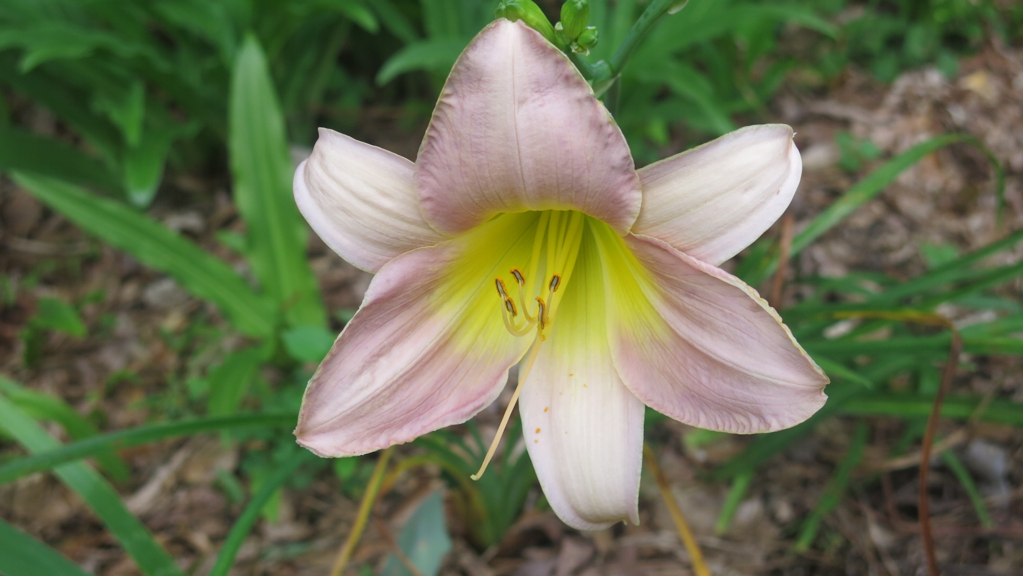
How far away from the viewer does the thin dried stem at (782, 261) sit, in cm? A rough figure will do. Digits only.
25
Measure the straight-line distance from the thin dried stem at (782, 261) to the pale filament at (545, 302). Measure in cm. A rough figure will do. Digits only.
9
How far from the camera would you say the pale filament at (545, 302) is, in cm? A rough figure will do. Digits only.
20
